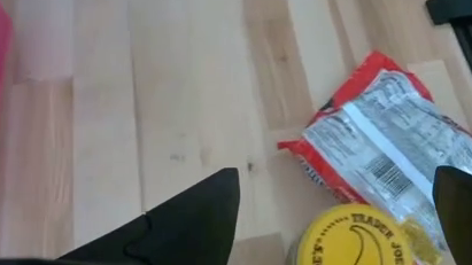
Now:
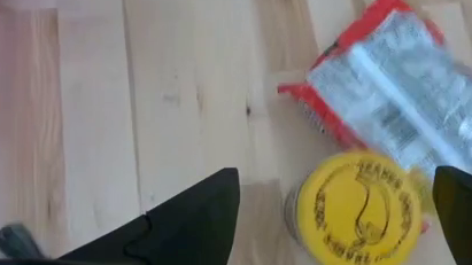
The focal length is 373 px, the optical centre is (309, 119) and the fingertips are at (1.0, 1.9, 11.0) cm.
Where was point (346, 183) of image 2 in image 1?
[341, 234]
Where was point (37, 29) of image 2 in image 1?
[53, 97]
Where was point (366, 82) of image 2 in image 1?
[360, 136]
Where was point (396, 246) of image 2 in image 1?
out of view
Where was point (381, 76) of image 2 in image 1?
[374, 130]
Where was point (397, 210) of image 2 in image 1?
[391, 258]
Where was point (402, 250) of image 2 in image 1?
out of view
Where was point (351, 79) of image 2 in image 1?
[346, 134]
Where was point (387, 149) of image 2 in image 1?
[381, 200]
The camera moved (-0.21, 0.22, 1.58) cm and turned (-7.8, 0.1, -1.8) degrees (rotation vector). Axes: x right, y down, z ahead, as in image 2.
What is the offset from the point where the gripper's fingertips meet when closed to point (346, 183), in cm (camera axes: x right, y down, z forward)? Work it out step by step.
Same point in image 1: (341, 234)
Lens distortion: small
Without the rotation = (341, 234) rotated by (7.8, -0.1, 1.8) degrees = (337, 181)
Parallax in x = 337 - 346 = -9 px, too small to triangulate
Depth ≈ 14.3 cm
Right of the camera = (x - centre x) * depth / focal length = (346 - 309) * 14.3 / 373 = 1.4 cm
Down from the camera = (y - centre y) * depth / focal length = (183 - 119) * 14.3 / 373 = 2.5 cm
From the fingertips = (right, down, depth) - fingertips = (1.4, 2.5, 14.3) - (1.0, 1.9, 11.0) = (0.4, 0.6, 3.3) cm
If I closed now, would that point be between the fingertips? no
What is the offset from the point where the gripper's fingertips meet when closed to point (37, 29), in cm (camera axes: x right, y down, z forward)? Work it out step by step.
Same point in image 1: (53, 97)
Lens distortion: small, but the point shifts too little to triangulate reliably
Depth ≈ 25.6 cm
Right of the camera ≈ -18.9 cm
Down from the camera ≈ -6.3 cm
From the fingertips = (right, down, depth) - fingertips = (-18.9, -6.3, 25.6) - (1.0, 1.9, 11.0) = (-19.9, -8.2, 14.6) cm
If I closed now, would that point be between the fingertips? no
